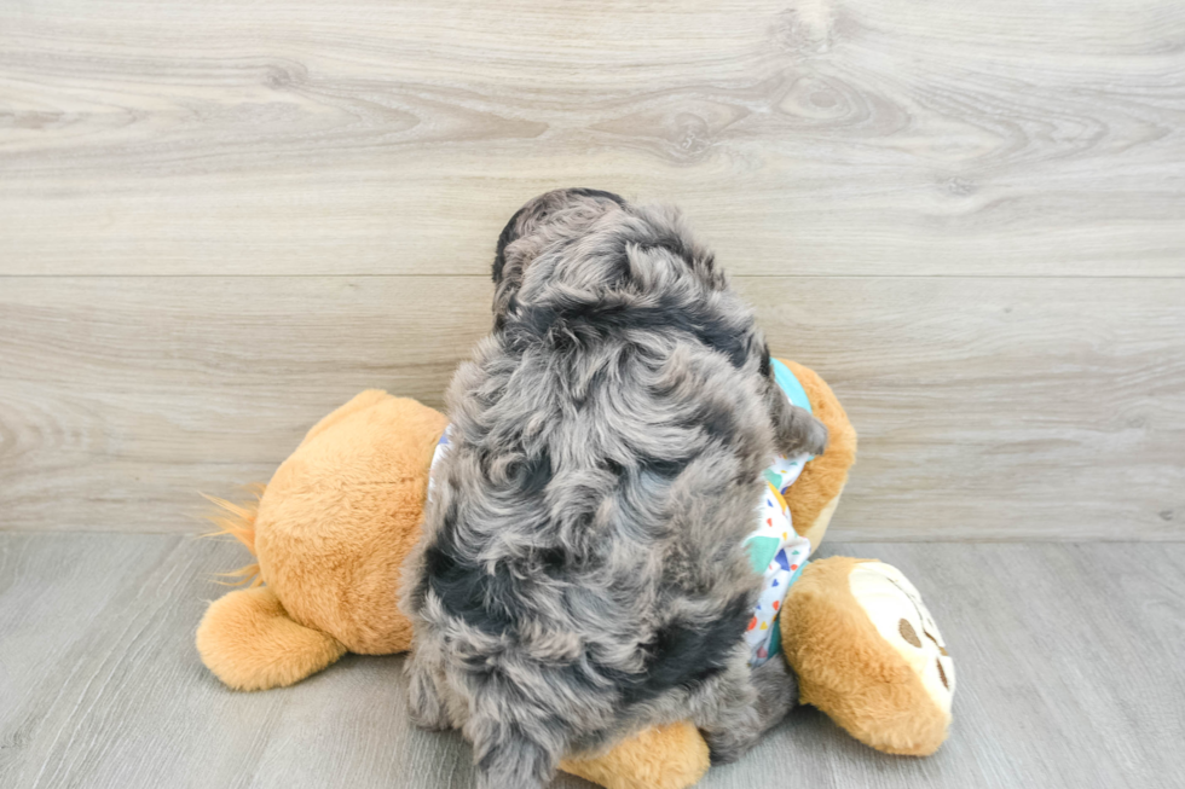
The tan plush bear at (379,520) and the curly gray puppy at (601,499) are 17 centimetres apart.
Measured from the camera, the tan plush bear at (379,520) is 55 centimetres away.
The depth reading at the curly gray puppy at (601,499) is 44 centimetres.
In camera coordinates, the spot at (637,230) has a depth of 49 centimetres.
